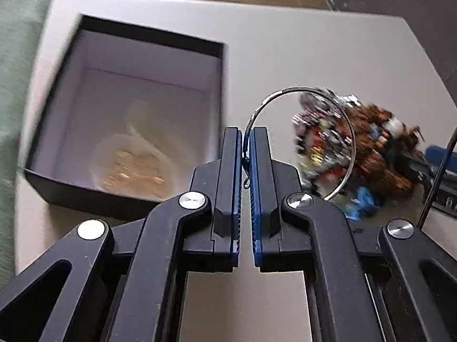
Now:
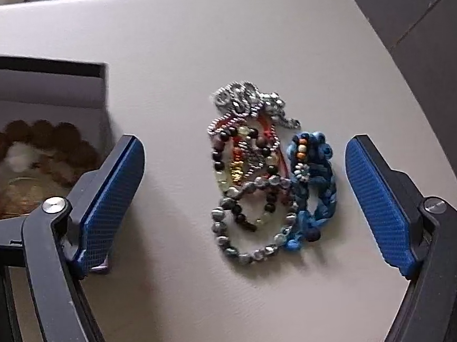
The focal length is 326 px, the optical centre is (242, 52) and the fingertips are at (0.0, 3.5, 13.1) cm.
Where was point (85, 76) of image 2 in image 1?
[203, 54]
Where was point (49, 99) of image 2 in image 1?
[153, 76]
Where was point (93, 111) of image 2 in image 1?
[194, 93]
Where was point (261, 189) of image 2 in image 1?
[334, 174]
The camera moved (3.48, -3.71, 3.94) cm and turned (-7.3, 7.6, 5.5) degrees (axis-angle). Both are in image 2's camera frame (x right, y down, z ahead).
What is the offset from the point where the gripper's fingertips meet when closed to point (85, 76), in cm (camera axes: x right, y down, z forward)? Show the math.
Same point in image 1: (203, 54)
Lens distortion: too large to triangulate
Estimated depth ~ 17.5 cm
Right of the camera ~ -9.2 cm
Down from the camera ~ 1.4 cm
Offset = (right, down, depth) - fingertips = (-9.2, 1.4, 17.5) - (0.0, 3.5, 13.1) = (-9.2, -2.1, 4.4) cm
Between the fingers? no
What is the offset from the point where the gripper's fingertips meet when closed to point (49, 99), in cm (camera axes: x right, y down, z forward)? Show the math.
Same point in image 1: (153, 76)
Lens distortion: too large to triangulate
Estimated depth ~ 19.2 cm
Right of the camera ~ -13.1 cm
Down from the camera ~ 3.2 cm
Offset = (right, down, depth) - fingertips = (-13.1, 3.2, 19.2) - (0.0, 3.5, 13.1) = (-13.1, -0.3, 6.1) cm
Between the fingers? no
